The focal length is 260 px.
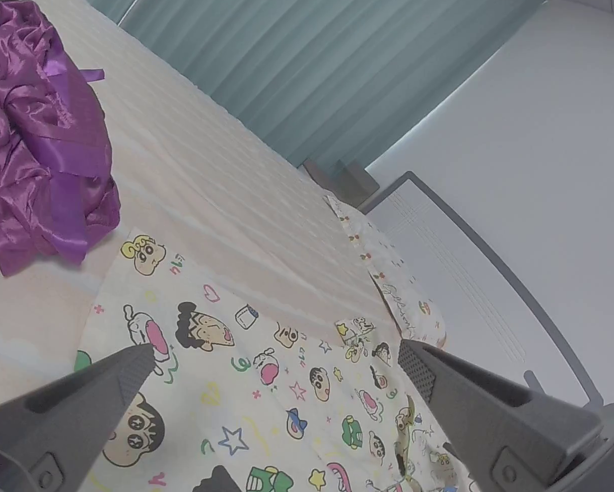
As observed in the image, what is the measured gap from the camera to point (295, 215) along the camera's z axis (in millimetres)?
720

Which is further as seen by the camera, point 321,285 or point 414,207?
point 414,207

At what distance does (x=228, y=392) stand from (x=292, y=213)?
55.4 cm

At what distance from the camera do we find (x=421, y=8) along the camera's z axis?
1048 mm

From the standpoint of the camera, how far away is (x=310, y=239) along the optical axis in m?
0.686

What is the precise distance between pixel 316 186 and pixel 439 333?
0.864m

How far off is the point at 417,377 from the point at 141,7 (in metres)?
1.423

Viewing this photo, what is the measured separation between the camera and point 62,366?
117 mm

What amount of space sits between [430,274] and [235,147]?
1.036 m

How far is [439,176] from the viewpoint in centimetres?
139.0

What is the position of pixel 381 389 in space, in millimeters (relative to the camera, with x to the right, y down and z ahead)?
(132, 250, 427)

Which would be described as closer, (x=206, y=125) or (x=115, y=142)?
(x=115, y=142)

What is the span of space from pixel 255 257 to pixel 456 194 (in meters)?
1.273

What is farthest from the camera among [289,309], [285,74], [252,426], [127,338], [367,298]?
[285,74]

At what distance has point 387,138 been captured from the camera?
1.638m

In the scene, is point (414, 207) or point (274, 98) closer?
point (274, 98)

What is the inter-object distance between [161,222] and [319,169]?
147.6 cm

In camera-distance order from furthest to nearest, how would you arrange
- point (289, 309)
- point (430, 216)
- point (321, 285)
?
point (430, 216) → point (321, 285) → point (289, 309)

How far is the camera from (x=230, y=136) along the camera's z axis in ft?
2.449

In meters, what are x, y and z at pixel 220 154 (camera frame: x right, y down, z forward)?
(-0.207, -0.219, 0.580)

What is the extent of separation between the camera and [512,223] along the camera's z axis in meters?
1.048

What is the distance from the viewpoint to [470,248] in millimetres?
1138

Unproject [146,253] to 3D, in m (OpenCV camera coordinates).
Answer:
(-0.163, 0.011, 0.237)
